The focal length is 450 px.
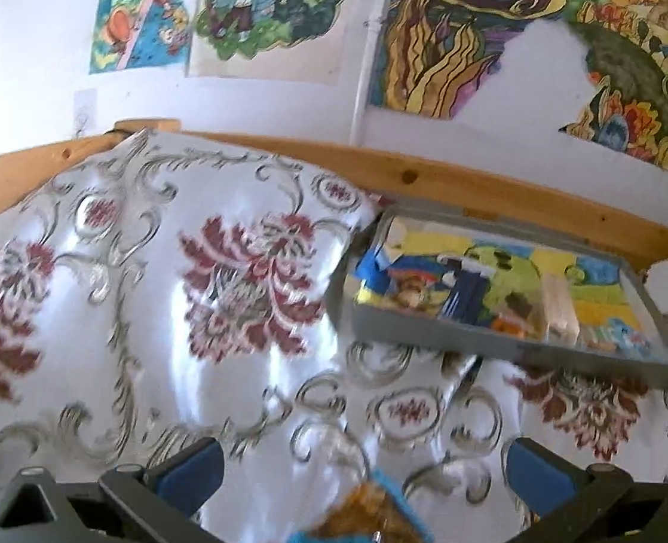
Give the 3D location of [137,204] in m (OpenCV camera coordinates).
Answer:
(-0.200, -0.073, 0.418)

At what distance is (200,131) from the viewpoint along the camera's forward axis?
669 millimetres

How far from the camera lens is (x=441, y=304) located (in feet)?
1.475

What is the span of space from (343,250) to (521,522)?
12.90 inches

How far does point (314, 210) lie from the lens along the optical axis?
50.0 centimetres

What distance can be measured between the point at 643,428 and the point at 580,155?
0.439 metres

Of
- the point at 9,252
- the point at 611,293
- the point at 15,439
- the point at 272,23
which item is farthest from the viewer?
the point at 272,23

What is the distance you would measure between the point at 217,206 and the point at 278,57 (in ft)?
1.105

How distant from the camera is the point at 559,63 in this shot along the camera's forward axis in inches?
22.01

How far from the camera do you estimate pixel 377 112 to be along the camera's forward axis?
649 mm

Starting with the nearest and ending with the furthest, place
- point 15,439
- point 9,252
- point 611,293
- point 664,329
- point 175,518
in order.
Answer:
point 175,518
point 15,439
point 9,252
point 664,329
point 611,293

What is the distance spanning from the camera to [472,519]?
0.280 m

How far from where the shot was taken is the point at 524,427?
33.6 cm

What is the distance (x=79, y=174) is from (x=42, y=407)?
0.933 ft

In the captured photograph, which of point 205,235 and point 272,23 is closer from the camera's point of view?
point 205,235

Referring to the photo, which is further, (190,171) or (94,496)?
(190,171)

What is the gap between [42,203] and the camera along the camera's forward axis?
0.387 m

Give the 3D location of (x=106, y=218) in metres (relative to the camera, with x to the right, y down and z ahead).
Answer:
(-0.241, -0.062, 0.425)

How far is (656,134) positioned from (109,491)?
2.553 ft

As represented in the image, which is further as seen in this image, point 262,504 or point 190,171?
point 190,171

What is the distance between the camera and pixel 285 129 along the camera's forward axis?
2.259 feet

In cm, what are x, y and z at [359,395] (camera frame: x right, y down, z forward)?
(2.1, 10.6, 36.9)

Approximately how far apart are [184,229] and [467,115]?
1.453 feet
